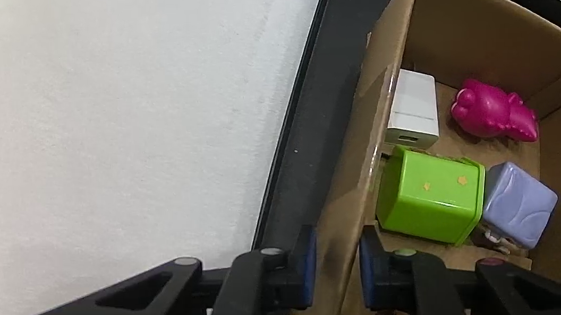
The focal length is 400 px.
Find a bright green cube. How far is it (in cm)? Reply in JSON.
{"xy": [430, 197], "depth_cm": 19.5}
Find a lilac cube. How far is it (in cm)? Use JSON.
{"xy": [518, 204], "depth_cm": 20.5}
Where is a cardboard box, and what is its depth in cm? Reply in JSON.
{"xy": [444, 27], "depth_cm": 22.2}
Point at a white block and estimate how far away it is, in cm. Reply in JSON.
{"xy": [412, 125], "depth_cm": 22.8}
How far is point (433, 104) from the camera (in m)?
0.238
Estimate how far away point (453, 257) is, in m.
0.220
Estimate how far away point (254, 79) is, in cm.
25.1
